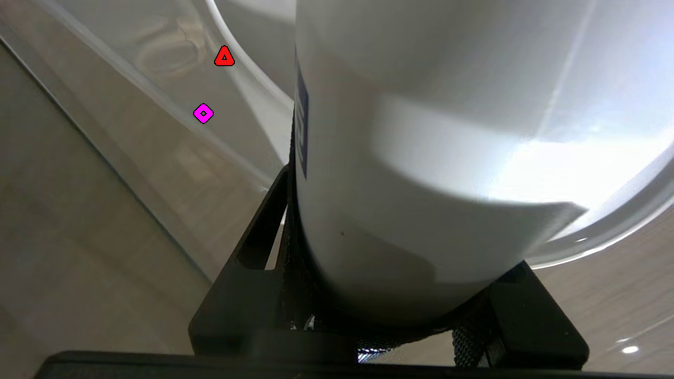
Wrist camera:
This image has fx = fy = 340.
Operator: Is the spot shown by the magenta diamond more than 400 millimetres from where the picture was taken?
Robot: No.
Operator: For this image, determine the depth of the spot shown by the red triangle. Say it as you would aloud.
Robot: Two hundred forty-five millimetres.
